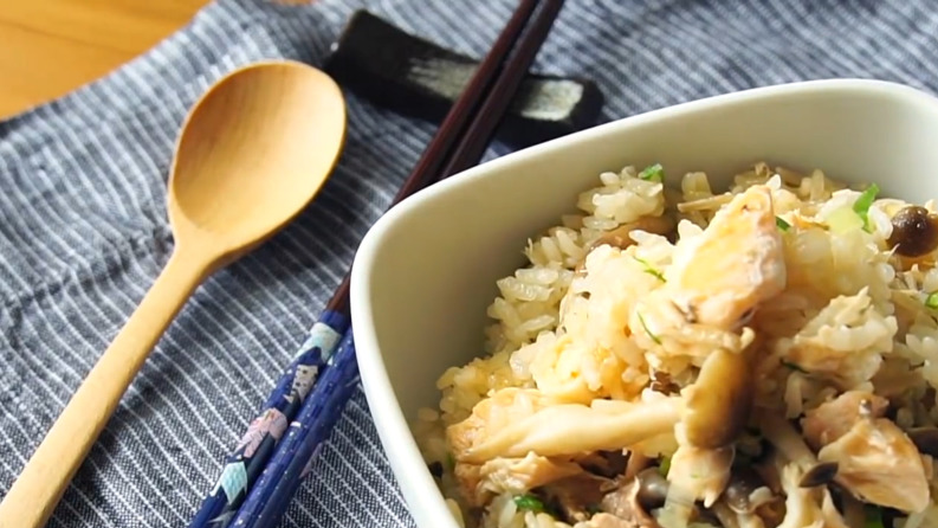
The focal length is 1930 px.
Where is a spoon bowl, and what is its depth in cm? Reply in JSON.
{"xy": [256, 152], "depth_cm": 49.3}
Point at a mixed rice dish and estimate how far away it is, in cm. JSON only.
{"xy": [755, 416], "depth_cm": 35.9}
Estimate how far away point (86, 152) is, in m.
0.514
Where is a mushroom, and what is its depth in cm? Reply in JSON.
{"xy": [556, 426], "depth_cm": 36.4}
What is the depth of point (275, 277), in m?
0.481
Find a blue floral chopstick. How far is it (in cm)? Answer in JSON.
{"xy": [237, 477], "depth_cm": 42.7}
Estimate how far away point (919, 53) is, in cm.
52.2
